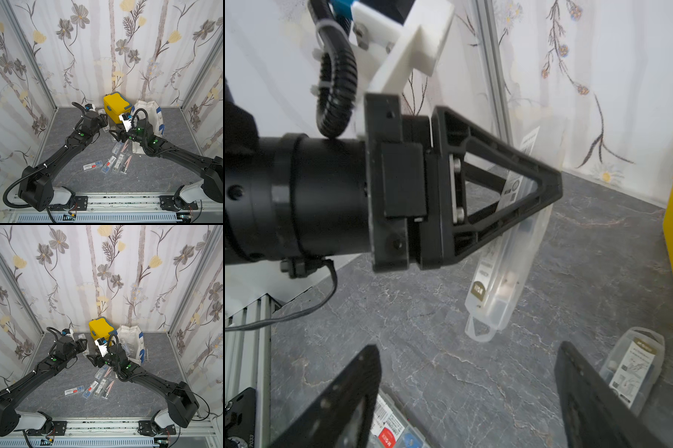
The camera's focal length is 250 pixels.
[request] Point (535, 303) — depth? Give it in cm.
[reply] It's 40.2 cm away.
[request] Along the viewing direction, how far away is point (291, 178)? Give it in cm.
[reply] Somewhere near 11.2 cm.
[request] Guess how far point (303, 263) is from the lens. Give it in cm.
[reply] Around 12.5 cm.
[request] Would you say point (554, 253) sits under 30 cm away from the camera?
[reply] no
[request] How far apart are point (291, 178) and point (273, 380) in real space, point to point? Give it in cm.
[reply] They're about 49.6 cm apart.
